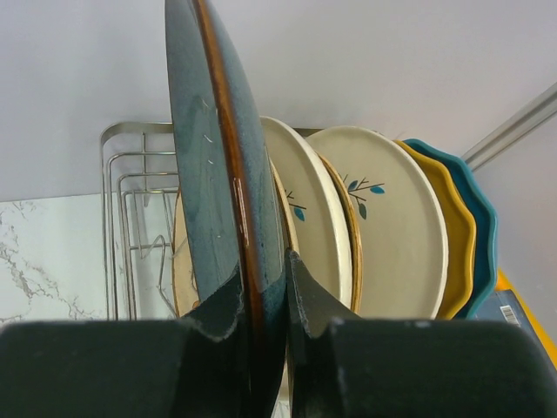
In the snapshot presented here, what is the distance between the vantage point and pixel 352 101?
0.362 metres

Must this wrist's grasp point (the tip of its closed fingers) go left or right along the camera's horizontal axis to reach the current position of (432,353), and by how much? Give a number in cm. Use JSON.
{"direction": "right", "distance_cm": 1.7}

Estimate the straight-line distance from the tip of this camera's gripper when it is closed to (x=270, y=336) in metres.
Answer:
0.062

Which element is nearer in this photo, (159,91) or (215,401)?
(215,401)

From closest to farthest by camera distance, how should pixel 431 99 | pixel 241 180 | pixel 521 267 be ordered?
pixel 241 180
pixel 431 99
pixel 521 267

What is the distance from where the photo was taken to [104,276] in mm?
330

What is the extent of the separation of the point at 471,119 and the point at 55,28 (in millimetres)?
502

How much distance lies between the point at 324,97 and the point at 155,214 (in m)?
0.220

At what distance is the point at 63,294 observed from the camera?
1.019ft

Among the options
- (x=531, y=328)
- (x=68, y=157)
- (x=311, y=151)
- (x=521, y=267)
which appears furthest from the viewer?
(x=521, y=267)

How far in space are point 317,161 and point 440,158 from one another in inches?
5.93

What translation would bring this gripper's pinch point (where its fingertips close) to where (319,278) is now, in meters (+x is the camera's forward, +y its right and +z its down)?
(0.042, 0.026, 0.018)

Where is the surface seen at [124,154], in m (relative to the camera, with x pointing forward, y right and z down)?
(0.314, -0.141, -0.051)

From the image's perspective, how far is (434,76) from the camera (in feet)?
1.194

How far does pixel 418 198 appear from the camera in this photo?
236mm

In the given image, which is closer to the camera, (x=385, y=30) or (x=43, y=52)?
(x=43, y=52)

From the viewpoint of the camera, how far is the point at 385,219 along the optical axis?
0.256 metres

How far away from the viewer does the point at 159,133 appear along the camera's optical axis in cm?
31.1

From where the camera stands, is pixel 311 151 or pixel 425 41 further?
pixel 425 41

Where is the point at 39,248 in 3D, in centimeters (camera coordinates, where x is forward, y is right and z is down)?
(32.2, -22.7, 3.7)

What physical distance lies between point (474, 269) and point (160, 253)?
0.961 feet

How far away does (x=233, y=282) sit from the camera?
0.103 metres

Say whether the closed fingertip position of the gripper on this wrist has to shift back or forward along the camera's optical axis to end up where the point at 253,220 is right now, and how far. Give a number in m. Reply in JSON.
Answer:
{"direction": "back", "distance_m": 0.053}

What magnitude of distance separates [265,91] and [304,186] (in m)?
0.145

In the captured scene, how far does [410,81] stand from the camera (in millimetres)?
360

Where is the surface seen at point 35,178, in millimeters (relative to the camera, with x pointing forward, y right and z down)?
(317, -227, -29)

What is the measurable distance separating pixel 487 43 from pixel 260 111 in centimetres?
24.0
